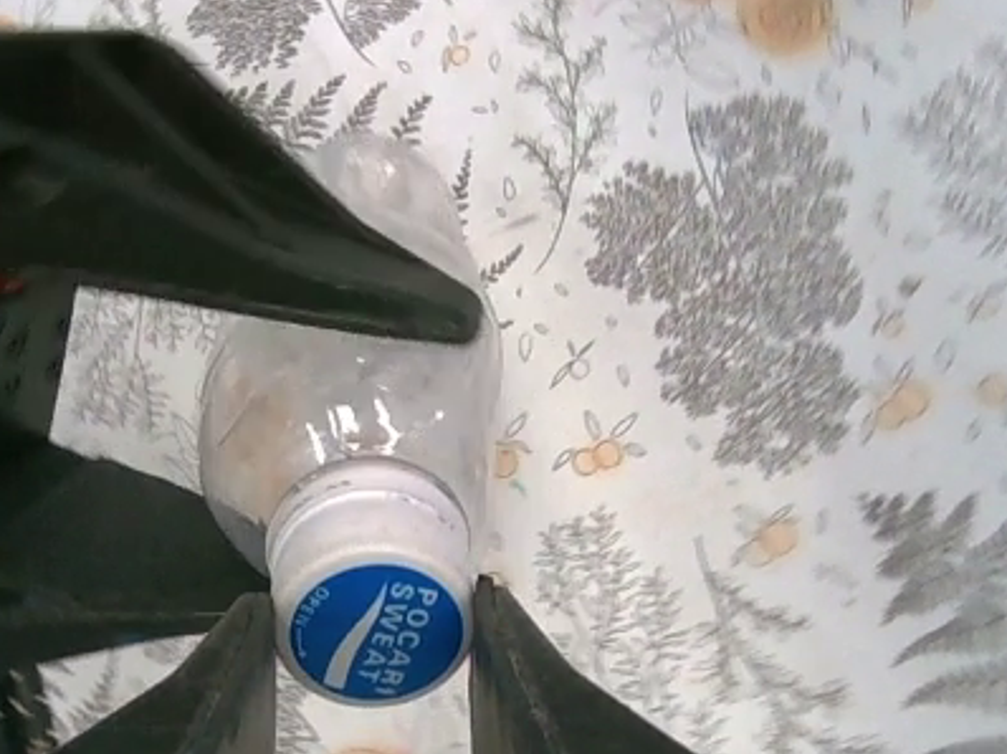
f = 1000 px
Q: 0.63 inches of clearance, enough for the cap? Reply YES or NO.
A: NO
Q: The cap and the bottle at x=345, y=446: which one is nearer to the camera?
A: the cap
